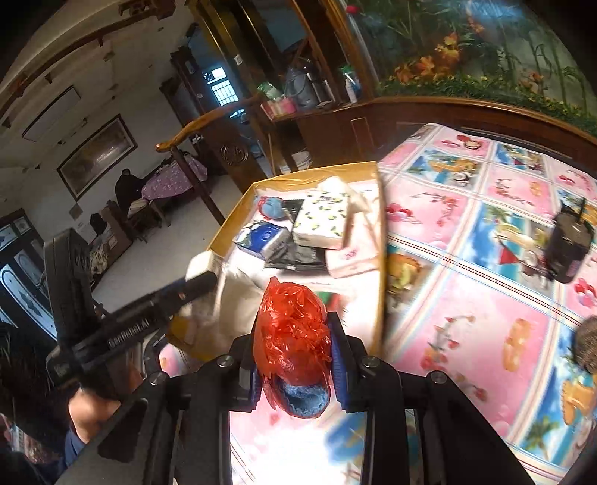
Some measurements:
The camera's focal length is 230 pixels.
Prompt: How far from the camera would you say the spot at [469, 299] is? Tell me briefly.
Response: Somewhere near 17.3 centimetres.

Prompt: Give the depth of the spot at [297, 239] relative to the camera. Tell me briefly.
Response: Around 25.1 centimetres.

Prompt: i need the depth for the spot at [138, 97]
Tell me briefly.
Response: 308.8 centimetres or so.

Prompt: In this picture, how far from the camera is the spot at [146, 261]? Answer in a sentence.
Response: The camera is 263.0 centimetres from the spot at [146, 261].

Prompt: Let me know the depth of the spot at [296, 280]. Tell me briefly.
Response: Maybe 27.3 centimetres.

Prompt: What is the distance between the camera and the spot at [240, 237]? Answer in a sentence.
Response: I'd estimate 32.9 centimetres.

